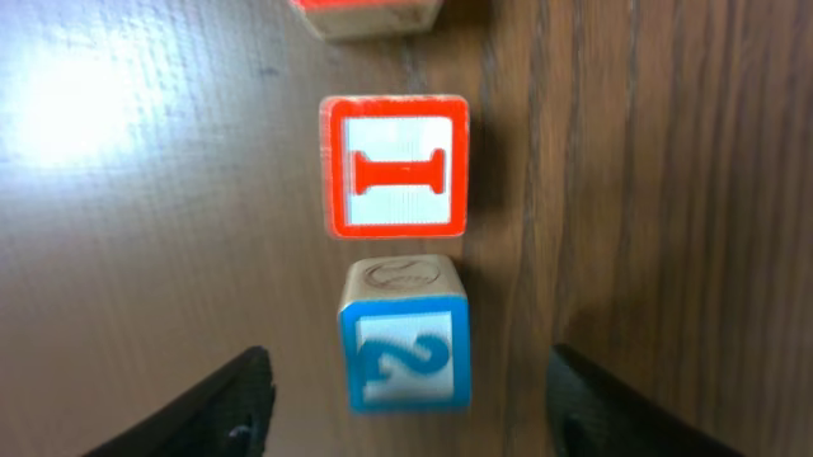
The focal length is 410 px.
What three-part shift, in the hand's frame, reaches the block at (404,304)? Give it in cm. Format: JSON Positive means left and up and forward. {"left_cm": -0.1, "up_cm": 1.6, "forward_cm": 0.7}
